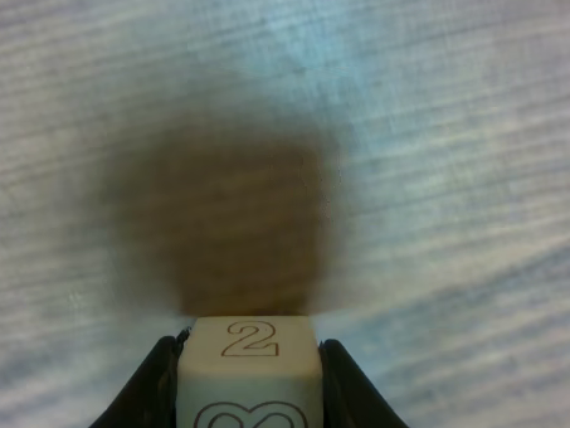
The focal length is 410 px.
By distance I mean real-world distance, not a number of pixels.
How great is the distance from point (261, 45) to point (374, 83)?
2.9 centimetres

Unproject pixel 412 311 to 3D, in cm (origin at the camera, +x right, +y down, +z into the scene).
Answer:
(3.4, 2.6, 11.2)

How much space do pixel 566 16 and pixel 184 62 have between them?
0.095 metres

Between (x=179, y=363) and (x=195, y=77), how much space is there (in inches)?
2.60

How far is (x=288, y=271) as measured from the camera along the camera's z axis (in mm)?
108

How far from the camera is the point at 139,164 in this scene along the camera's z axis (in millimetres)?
102

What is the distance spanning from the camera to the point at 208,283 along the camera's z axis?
10.8 cm

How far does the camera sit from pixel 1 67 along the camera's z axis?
0.096 meters

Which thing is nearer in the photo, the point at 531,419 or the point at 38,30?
the point at 38,30

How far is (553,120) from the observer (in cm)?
10.6

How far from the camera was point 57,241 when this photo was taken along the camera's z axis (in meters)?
0.103

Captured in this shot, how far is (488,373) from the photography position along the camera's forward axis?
117 mm

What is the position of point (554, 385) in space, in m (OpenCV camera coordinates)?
(0.076, 0.048, 0.118)

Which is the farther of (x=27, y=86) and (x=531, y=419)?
(x=531, y=419)

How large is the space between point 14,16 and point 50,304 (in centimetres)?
7.3

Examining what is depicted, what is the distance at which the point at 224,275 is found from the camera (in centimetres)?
10.8

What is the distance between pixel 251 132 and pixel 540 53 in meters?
0.075

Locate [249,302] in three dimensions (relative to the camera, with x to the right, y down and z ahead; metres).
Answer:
(-0.010, 0.024, 0.109)

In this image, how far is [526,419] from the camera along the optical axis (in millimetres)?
120

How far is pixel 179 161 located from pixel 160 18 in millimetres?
35
